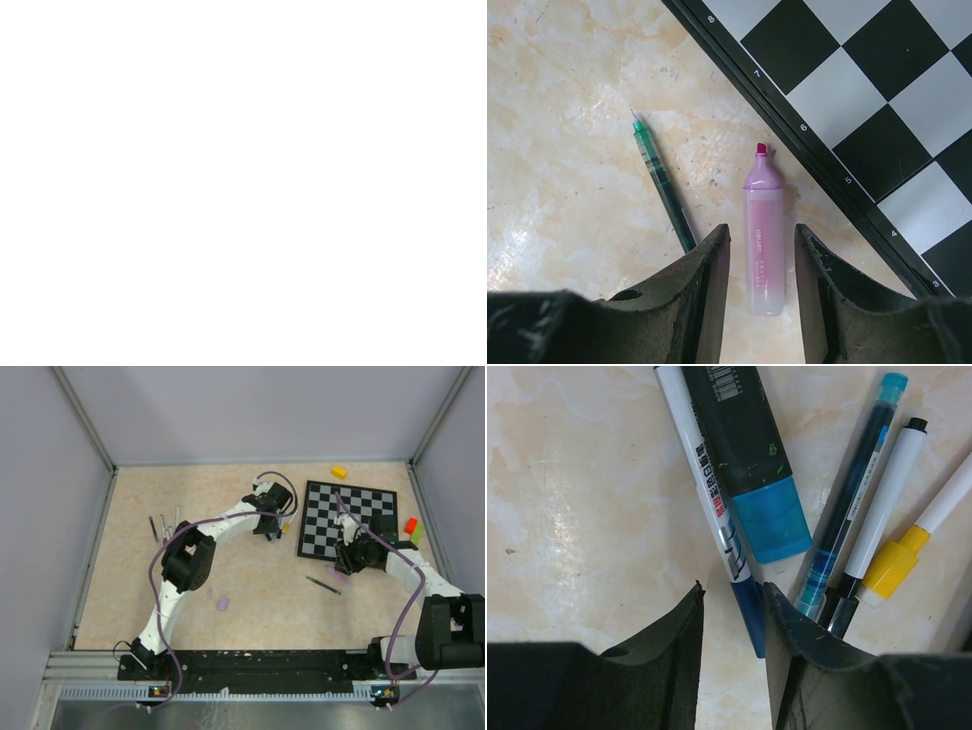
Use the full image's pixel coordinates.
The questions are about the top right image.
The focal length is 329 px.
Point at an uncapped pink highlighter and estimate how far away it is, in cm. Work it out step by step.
Position in the image: (765, 250)
Opposite edges: (761, 142), (768, 315)
Span in pixels = √((768 - 761)² + (315 - 142)²) = 173 px
Actual span ≈ 10.2 cm
Depth = focal length · actual span / span in pixels = 329 · 10.2 / 173 = 19.4 cm
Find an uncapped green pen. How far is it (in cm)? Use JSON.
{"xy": [663, 183], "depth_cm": 19.6}
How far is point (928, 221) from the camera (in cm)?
16.8
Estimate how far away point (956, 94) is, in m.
0.15
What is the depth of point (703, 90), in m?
0.19
